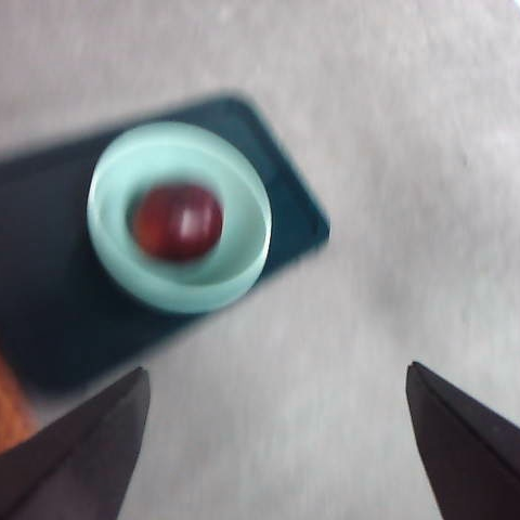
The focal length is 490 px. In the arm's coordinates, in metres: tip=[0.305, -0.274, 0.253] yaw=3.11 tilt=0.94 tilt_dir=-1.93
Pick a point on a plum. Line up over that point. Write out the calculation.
Plum: pixel (178, 221)
Going straight down, the gripper lands at: (137, 474)
Error right in the picture ~ -0.003 m
Error up in the picture ~ 0.148 m
Picture right, in the arm's axes = (cos(yaw), sin(yaw)) = (cos(3.11), sin(3.11)) = (-1.000, 0.032)
Picture up, in the arm's axes = (-sin(yaw), cos(yaw)) = (-0.032, -1.000)
Move = error right * picture right + error up * picture up = -0.003 * (-1.000, 0.032) + 0.148 * (-0.032, -1.000) = (-0.002, -0.148) m
New position = tip + move = (0.305, -0.274) + (-0.002, -0.148) = (0.303, -0.422) m
Distance to move = sqrt((-0.002)**2 + (-0.148)**2) = 0.148 m
Lined up before moving (within 0.02 m)? 0.148 >= 0.02, so no
